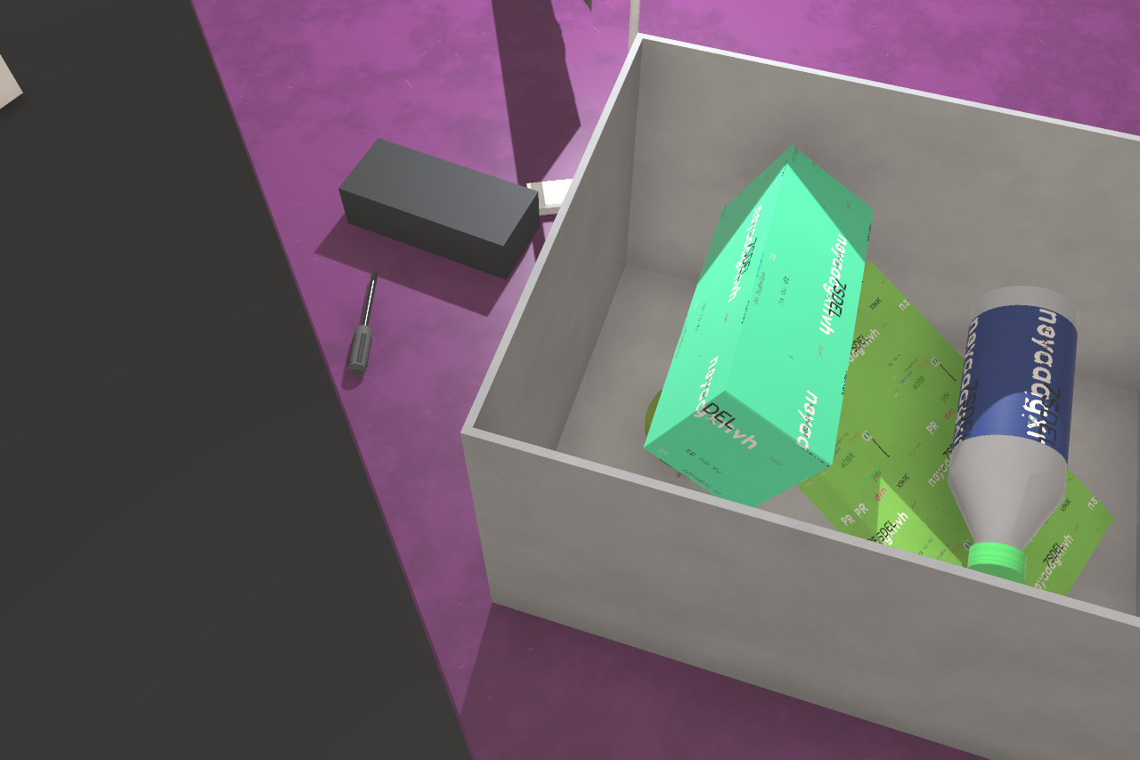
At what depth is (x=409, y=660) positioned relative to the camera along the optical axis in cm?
132.3

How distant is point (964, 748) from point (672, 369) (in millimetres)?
287

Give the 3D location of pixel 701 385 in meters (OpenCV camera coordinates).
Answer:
(0.067, 0.003, 0.499)

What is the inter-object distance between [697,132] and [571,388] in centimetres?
19.4

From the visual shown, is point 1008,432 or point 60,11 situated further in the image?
point 60,11

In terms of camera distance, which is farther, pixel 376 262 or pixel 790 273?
pixel 376 262

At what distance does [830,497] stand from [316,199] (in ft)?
1.629

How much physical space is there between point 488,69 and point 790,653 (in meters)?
0.612

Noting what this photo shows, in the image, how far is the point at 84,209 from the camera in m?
1.769

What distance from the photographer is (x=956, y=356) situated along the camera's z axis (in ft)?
2.147

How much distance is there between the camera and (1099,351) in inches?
27.49

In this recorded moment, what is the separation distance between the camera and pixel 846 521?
58.0 cm

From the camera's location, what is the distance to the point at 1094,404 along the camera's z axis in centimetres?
71.4

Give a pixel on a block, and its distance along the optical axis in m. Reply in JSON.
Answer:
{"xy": [441, 207], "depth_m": 0.768}

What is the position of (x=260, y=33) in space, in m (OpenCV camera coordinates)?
(-0.299, -0.335, 0.947)

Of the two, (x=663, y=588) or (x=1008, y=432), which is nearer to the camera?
(x=663, y=588)

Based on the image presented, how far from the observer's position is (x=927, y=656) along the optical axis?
490 millimetres

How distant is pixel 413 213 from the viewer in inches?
30.11

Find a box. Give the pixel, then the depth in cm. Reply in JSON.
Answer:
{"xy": [767, 337], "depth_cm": 50.4}
